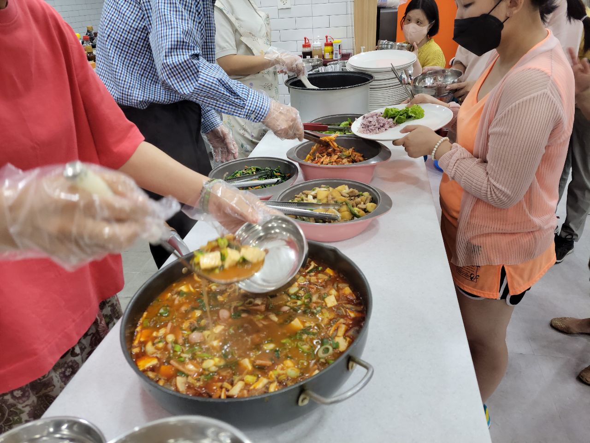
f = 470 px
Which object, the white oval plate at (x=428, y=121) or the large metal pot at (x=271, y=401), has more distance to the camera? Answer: the white oval plate
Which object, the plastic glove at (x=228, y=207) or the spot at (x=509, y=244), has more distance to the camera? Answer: the spot at (x=509, y=244)
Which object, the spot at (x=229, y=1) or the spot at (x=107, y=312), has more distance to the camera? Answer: the spot at (x=229, y=1)
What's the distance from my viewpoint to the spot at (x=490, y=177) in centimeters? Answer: 99.0 cm
